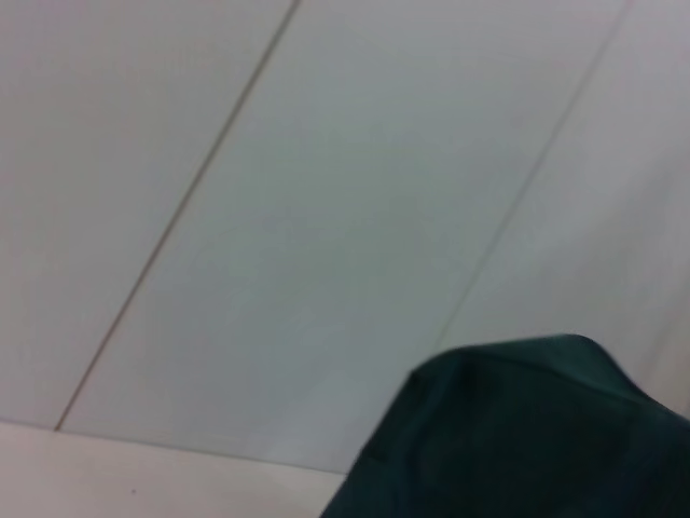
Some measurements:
From the camera, how far is the spot at pixel (537, 18)? Use a full sentence.
Measured from the camera, the spot at pixel (537, 18) is 646 mm away.

From the camera, how far is the spot at pixel (540, 225)? Use a full sentence.
Measured from the camera, the spot at pixel (540, 225) is 800 mm away.

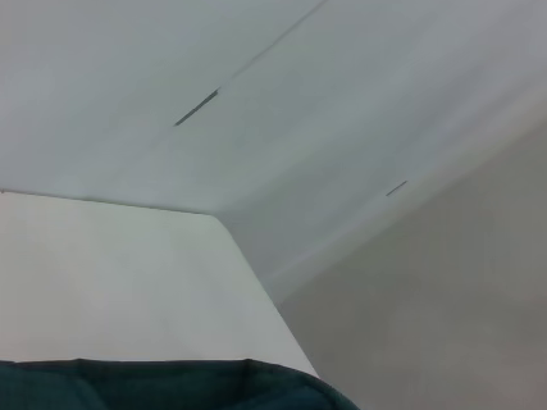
From the camera, how far is the spot at pixel (317, 223)? Use a full sentence.
Measured from the camera, the spot at pixel (317, 223) is 1232 mm away.

From the camera, how far is the spot at pixel (53, 104)? Use a full sentence.
Measured from the camera, the spot at pixel (53, 104) is 486 mm away.

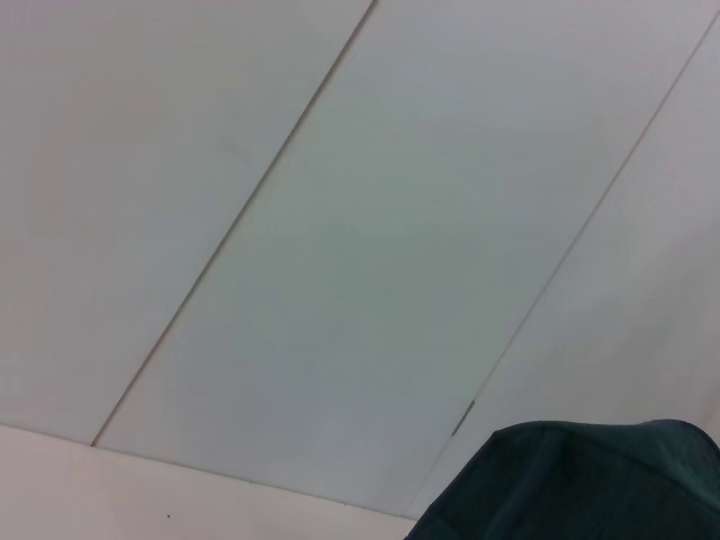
From the camera, how far is the spot at pixel (177, 438)? Use a full sentence.
Measured from the camera, the spot at pixel (177, 438) is 504 mm away.

From the camera, how far is the spot at pixel (395, 369)? Use a full sentence.
Measured from the camera, the spot at pixel (395, 369) is 631 mm away.

